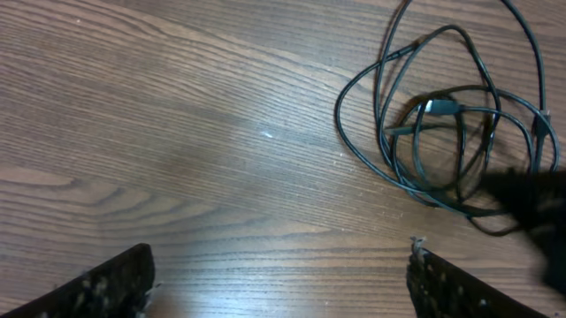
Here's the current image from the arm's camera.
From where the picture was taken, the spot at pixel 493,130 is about 32 cm away.
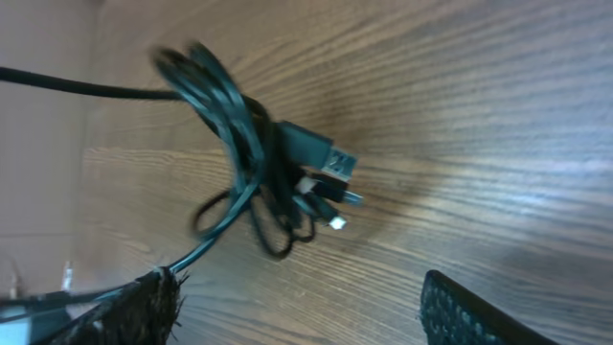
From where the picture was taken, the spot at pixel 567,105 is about 18 cm away.
